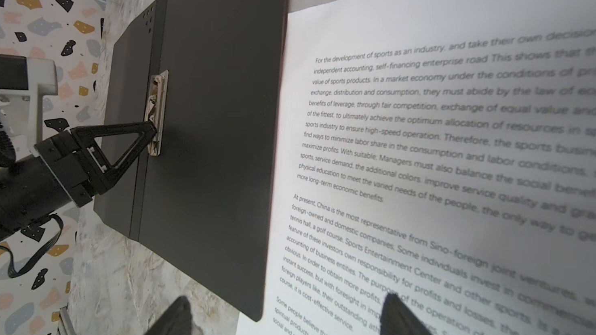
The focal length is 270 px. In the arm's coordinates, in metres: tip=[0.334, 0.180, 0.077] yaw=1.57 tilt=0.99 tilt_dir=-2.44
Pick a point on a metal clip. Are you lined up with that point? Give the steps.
Metal clip: pixel (159, 84)
Going straight down, the gripper lands at: (366, 281)
Error right in the image ~ -0.260 m
Error up in the image ~ 0.184 m
Image right, in the arm's axes = (cos(yaw), sin(yaw)) = (cos(1.57), sin(1.57)) = (0.001, 1.000)
Image up, in the arm's axes = (-sin(yaw), cos(yaw)) = (-1.000, 0.001)
Move = error right * image right + error up * image up = -0.260 * (0.001, 1.000) + 0.184 * (-1.000, 0.001) = (-0.184, -0.260) m
Target = tip + move = (0.334, 0.180) + (-0.184, -0.260) = (0.150, -0.080) m
Distance to move = sqrt((-0.184)**2 + (-0.260)**2) = 0.319 m
Lined up (within 0.02 m)? 0.319 >= 0.02, so no
